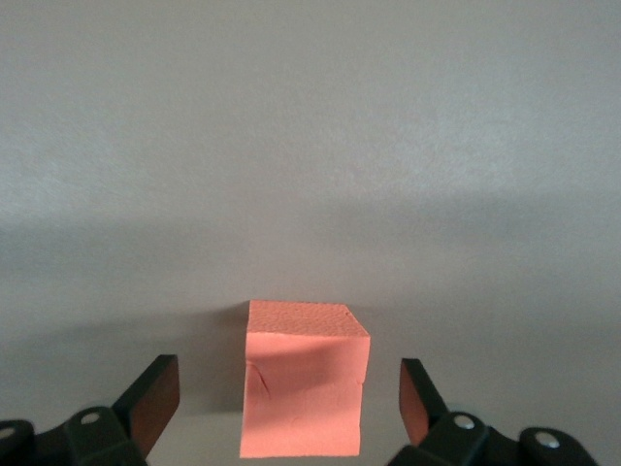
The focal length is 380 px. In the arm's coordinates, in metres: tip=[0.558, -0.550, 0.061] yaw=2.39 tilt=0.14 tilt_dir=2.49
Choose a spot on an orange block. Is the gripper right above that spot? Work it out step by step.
Orange block: at (306, 380)
Where the gripper would land: (289, 373)
Error right in the image ≈ 0.008 m
Error up in the image ≈ -0.004 m
Image right, in the arm's axes = (cos(yaw), sin(yaw)) = (cos(2.39), sin(2.39)) = (-0.731, 0.683)
Image up, in the arm's axes = (-sin(yaw), cos(yaw)) = (-0.683, -0.731)
Move = error right × image right + error up × image up = 0.008 × (-0.731, 0.683) + (-0.004) × (-0.683, -0.731) = (-0.003, 0.008) m
Target = tip + move = (0.558, -0.550) + (-0.003, 0.008) = (0.555, -0.542) m
Distance to move = √((-0.003)² + 0.008²) = 0.009 m
Lined up (within 0.02 m)? 0.009 < 0.02, so yes
